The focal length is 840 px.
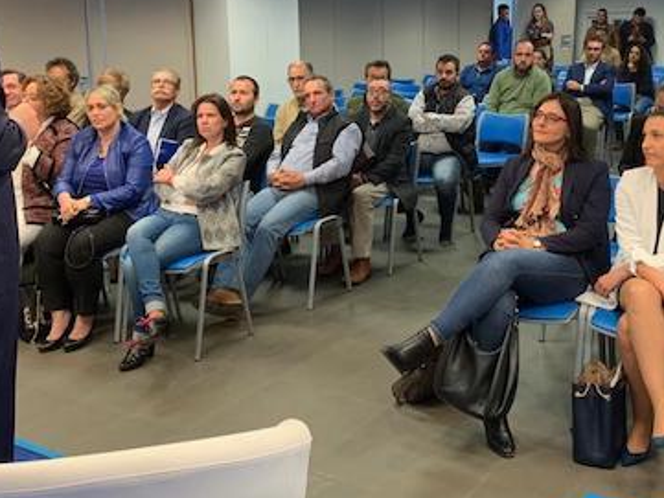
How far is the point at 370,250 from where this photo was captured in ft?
17.6

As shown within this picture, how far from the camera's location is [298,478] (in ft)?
4.78

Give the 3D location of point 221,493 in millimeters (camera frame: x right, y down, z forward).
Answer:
(-169, 375, 1352)

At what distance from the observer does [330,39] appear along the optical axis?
1073cm

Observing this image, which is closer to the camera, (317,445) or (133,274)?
(317,445)

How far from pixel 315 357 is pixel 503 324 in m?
1.21

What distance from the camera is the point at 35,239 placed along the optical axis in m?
4.37

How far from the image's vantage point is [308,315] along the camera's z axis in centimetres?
462

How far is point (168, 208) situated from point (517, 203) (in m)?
1.79

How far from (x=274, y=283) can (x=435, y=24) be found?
8.63 meters

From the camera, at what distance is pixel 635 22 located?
43.2ft

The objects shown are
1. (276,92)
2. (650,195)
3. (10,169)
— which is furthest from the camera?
(276,92)

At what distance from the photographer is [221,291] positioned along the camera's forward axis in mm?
4467

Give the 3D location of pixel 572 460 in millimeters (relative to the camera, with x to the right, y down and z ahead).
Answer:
(872, 760, 3068)

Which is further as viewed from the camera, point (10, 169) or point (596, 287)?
point (596, 287)

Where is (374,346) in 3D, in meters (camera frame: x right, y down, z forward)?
(0.21, 0.47, 4.17)

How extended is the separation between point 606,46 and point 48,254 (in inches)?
217

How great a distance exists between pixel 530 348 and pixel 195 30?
569 centimetres

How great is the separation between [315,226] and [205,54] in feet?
14.8

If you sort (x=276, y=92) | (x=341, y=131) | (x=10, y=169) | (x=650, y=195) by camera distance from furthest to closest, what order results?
(x=276, y=92) > (x=341, y=131) > (x=650, y=195) > (x=10, y=169)

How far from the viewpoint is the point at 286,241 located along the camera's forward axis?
558 centimetres

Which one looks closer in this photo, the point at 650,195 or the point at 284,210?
the point at 650,195

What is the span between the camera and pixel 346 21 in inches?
431
